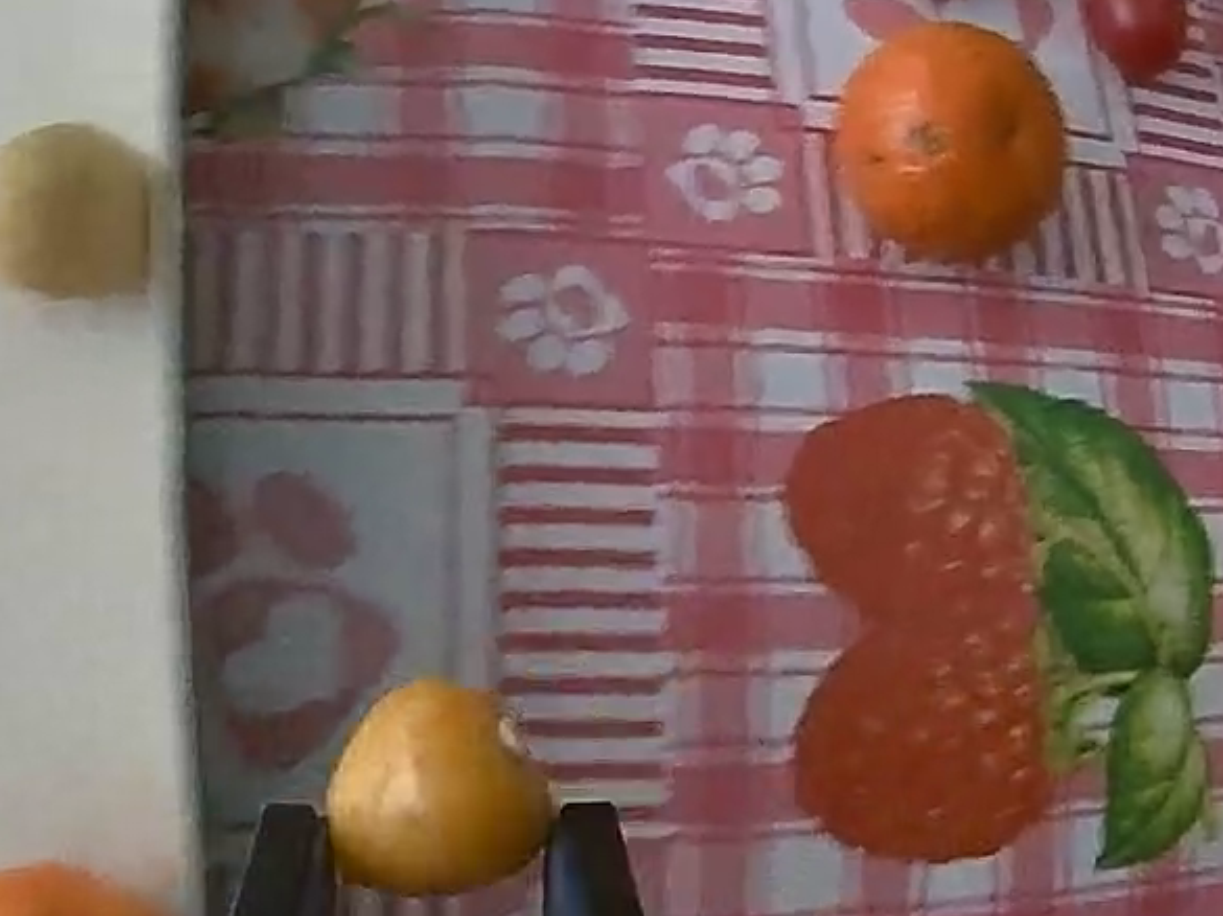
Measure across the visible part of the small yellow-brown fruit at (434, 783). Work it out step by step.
True span ~ 2.0 cm
Opposite edges: (414, 681), (456, 895)
Span in pixels = sqrt((456 - 414)**2 + (895 - 681)**2) = 218 px
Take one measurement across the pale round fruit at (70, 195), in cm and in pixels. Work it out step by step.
True span ~ 2.7 cm
Opposite edges: (52, 302), (83, 122)
Span in pixels = sqrt((83 - 52)**2 + (302 - 122)**2) = 183 px
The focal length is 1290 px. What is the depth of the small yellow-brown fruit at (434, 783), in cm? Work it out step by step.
Distance from the camera = focal length * true span / span in pixels = 1290 * 2.0 / 218 = 11.8 cm
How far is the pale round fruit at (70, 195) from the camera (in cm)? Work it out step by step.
Distance from the camera = focal length * true span / span in pixels = 1290 * 2.7 / 183 = 19.0 cm
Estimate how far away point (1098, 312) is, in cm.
21.6
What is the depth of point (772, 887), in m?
0.192
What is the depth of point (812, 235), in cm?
21.4
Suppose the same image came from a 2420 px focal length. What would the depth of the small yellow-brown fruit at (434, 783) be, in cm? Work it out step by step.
Distance from the camera = focal length * true span / span in pixels = 2420 * 2.0 / 218 = 22.2 cm
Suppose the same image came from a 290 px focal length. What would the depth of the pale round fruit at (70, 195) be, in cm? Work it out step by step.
Distance from the camera = focal length * true span / span in pixels = 290 * 2.7 / 183 = 4.3 cm
